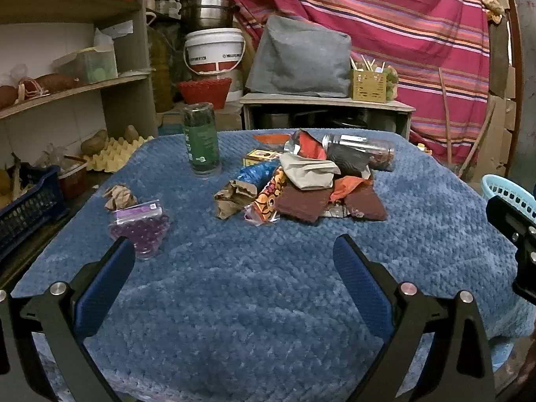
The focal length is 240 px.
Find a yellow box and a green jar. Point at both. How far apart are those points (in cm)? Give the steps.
Yellow box: pixel (368, 84), depth ≈ 84.8 cm
Green jar: pixel (198, 116), depth ≈ 38.8 cm
Offset across the image ≈ 67.8 cm
Depth offset = 84.8 - 38.8 = 46.0 cm
Distance = sqrt(offset across the image^2 + depth offset^2) = sqrt(67.8^2 + 46.0^2) = 81.9 cm
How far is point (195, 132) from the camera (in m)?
0.40
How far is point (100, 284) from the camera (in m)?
0.07
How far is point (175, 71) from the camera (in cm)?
116.1
